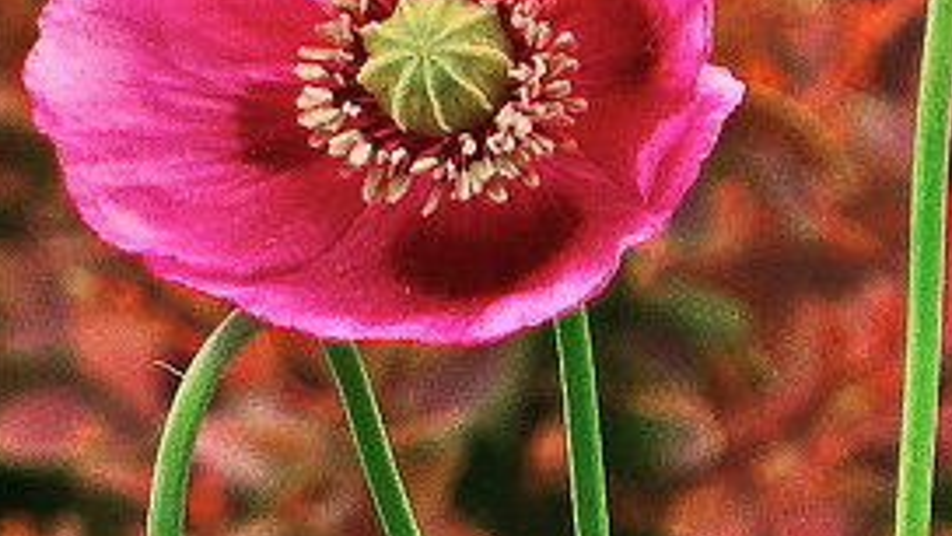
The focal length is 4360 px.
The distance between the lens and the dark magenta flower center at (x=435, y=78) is 0.550 m.
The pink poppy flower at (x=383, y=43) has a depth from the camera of 0.558 m.
